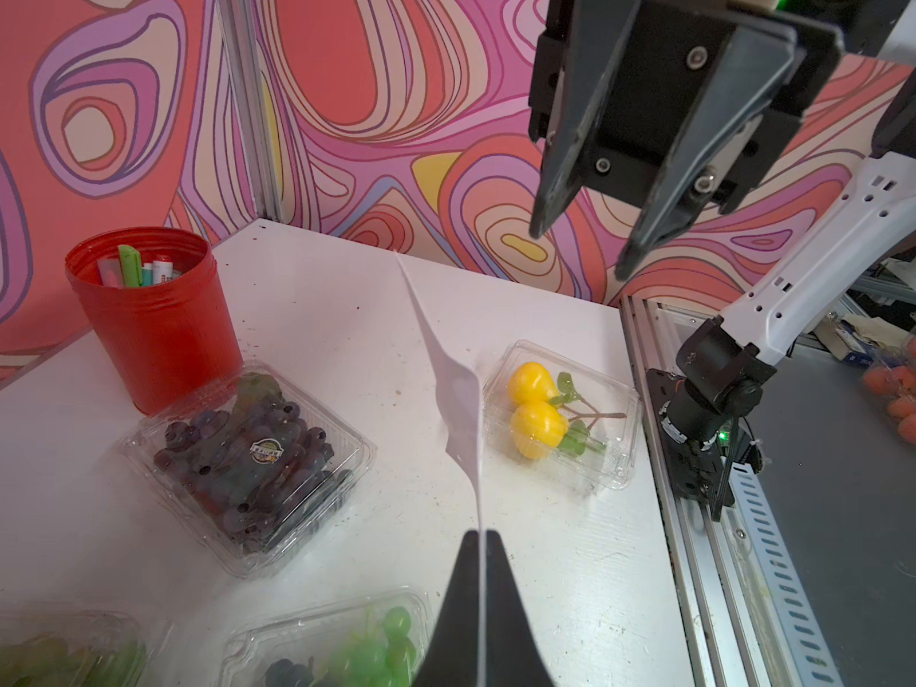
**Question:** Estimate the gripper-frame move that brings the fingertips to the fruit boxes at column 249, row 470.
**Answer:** left by 186 mm, down by 143 mm, forward by 170 mm

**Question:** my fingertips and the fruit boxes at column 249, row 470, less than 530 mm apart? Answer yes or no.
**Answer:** yes

